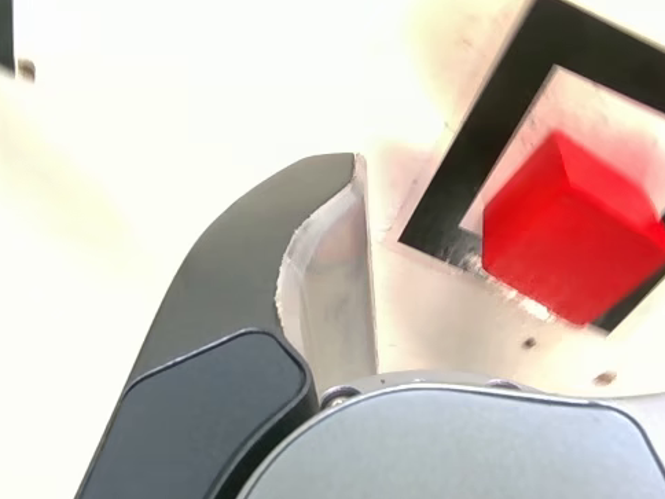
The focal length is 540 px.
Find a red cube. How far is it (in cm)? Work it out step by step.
Position in the image: (576, 235)
Opposite edges: (507, 180), (632, 290)
Apparent size = √((632 − 507)² + (290 − 180)²) = 167 px
True size ≈ 5.4 cm
Depth = focal length × true size ÷ apparent size = 540 × 5.4 ÷ 167 = 17.5 cm
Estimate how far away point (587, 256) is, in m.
0.162
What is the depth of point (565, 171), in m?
0.157
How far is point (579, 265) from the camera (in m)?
0.165
